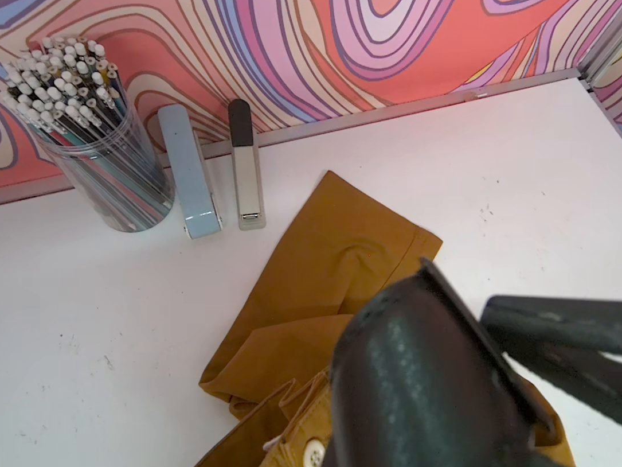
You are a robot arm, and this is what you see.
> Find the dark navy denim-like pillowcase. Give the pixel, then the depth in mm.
This photo doesn't show any dark navy denim-like pillowcase.
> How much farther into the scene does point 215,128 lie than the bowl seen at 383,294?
I can't spot any bowl.
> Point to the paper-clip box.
No paper-clip box in view, so I can't say.
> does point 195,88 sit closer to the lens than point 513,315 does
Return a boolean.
False
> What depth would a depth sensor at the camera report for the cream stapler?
484 mm.
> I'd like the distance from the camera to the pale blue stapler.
461 mm.
